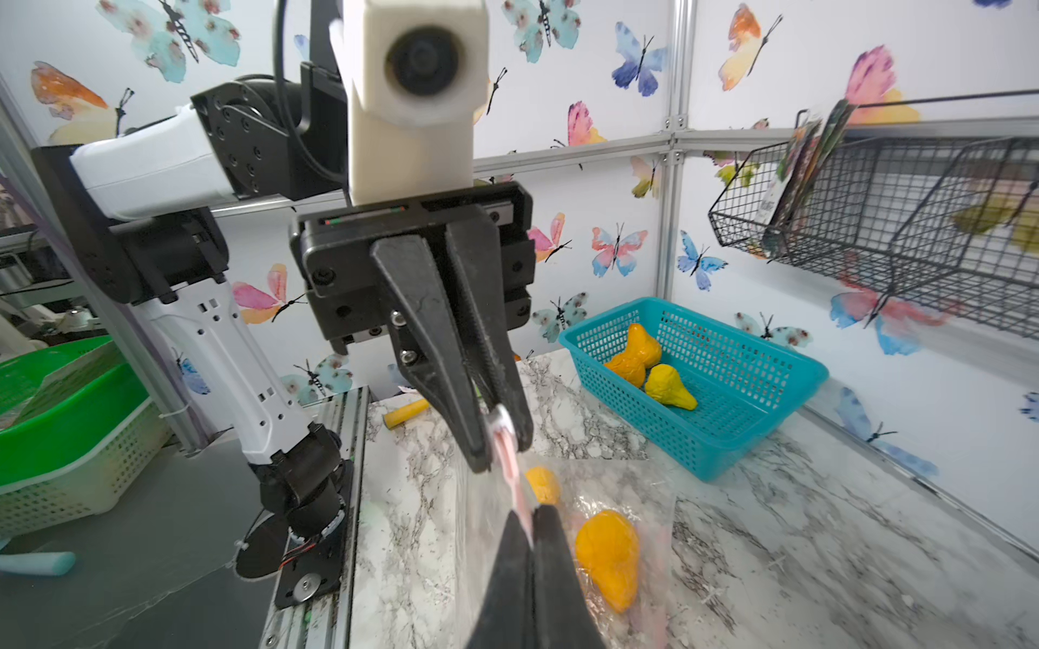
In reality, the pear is 62 millimetres wide.
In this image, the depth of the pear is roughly 376 millimetres.
